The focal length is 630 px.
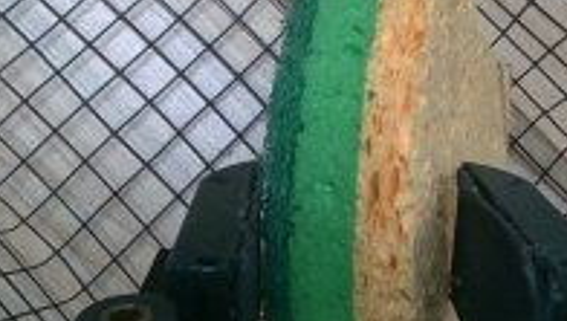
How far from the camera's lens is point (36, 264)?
183mm

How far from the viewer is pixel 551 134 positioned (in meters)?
0.194

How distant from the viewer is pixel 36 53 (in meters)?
0.195

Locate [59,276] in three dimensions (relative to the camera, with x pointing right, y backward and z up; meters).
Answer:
(-0.064, -0.182, -0.033)

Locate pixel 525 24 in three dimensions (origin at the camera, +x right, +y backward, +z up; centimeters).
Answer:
(7.5, -19.2, 4.2)

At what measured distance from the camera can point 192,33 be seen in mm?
196

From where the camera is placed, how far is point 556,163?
0.629 ft

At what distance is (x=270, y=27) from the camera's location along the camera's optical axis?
0.649 ft

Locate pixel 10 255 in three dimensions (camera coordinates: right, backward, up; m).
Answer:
(-0.079, -0.184, -0.028)

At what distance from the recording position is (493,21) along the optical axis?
0.199 m

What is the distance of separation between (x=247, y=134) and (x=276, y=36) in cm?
3.3

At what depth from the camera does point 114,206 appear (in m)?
0.186

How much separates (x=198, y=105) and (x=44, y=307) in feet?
0.240

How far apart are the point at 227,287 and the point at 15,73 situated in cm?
14.8

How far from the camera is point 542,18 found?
0.661 feet

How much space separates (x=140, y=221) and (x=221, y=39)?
6.1cm

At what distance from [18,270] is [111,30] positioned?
7.7cm
